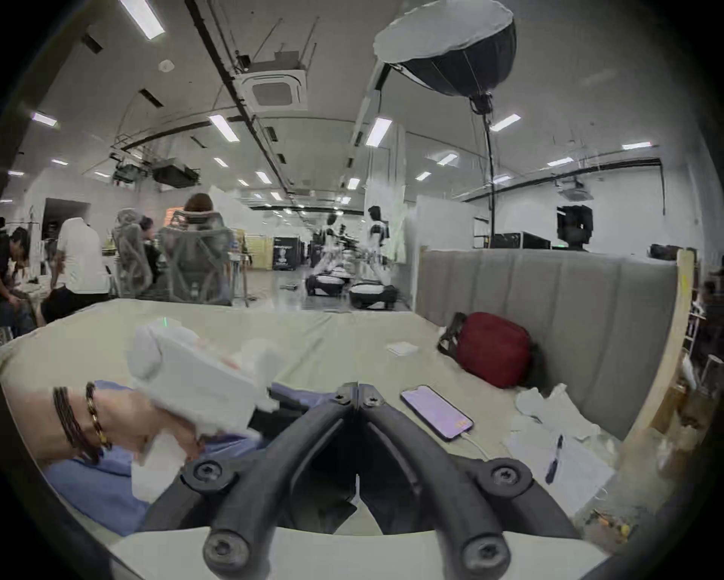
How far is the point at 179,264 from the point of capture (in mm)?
1035

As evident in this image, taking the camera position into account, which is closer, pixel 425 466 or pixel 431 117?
pixel 425 466

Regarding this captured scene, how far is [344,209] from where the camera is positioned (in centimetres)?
752.5

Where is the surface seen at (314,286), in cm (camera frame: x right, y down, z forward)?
(-85.4, -7.6, 376.5)

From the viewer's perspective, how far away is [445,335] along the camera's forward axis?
649 millimetres

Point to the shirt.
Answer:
(97, 486)

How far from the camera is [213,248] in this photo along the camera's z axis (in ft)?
3.62

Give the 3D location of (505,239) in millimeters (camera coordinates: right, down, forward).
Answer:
(2728, -974, 3446)

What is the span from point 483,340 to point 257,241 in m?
7.39

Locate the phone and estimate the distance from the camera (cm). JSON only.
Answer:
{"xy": [436, 411], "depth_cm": 35.9}

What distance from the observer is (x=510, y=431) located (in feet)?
0.91

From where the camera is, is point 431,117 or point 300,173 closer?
point 431,117

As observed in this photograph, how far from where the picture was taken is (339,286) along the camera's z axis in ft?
12.60

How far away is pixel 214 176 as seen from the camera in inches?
216.46

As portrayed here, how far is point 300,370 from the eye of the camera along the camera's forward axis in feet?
1.63

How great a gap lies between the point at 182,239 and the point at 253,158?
6.72 metres

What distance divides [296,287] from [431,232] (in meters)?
2.94

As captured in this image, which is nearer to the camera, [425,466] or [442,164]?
[425,466]

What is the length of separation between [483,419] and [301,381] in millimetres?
397
